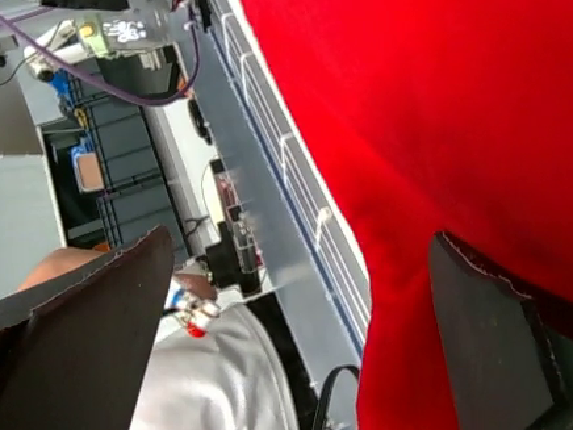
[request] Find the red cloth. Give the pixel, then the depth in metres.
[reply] 492,61, 0.11 m
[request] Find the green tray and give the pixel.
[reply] No green tray visible.
